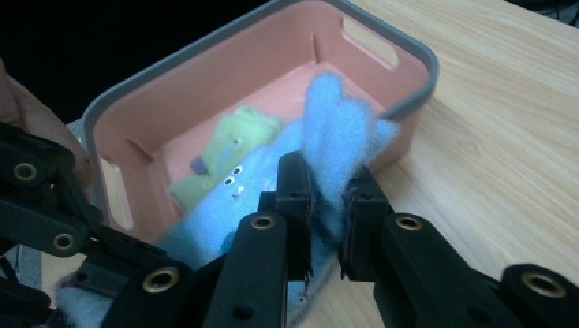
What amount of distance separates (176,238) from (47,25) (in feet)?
2.241

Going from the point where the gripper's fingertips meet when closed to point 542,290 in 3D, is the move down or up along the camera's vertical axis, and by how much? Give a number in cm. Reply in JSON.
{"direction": "down", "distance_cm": 1.6}

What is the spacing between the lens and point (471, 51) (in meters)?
0.326

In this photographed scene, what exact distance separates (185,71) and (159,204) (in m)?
0.137

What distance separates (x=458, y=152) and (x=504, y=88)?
9.3cm

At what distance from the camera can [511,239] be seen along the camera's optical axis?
8.61 inches

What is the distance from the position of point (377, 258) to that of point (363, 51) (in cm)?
25.3

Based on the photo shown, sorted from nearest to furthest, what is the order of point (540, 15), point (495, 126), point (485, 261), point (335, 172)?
1. point (335, 172)
2. point (485, 261)
3. point (495, 126)
4. point (540, 15)

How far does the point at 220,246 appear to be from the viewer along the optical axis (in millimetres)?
113

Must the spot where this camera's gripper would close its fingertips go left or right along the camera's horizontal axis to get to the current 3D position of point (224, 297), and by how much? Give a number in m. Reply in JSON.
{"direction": "left", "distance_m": 0.020}

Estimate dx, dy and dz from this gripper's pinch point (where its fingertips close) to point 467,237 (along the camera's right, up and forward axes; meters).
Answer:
(0.128, -0.050, 0.114)

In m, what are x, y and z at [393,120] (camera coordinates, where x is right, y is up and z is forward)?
(0.071, 0.029, 0.201)

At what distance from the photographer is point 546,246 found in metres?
0.211

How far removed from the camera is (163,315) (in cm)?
4.7

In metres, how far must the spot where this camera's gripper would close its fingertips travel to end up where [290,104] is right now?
0.236

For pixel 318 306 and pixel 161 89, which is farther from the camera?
pixel 161 89

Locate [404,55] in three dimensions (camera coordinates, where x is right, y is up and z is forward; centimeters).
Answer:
(9.3, 8.7, 23.8)

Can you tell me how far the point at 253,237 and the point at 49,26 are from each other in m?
0.739

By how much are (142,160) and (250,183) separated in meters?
0.239

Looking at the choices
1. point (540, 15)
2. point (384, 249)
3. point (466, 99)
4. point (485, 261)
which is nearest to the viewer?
point (384, 249)

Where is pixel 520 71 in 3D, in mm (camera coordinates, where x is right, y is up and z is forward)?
(234, 93, 298)

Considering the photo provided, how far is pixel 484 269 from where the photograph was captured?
21.2 centimetres

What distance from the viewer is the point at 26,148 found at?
81 mm

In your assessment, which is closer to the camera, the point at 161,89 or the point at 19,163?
the point at 19,163

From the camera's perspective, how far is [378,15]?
39.4cm

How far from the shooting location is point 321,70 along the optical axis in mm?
355

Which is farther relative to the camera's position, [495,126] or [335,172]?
[495,126]
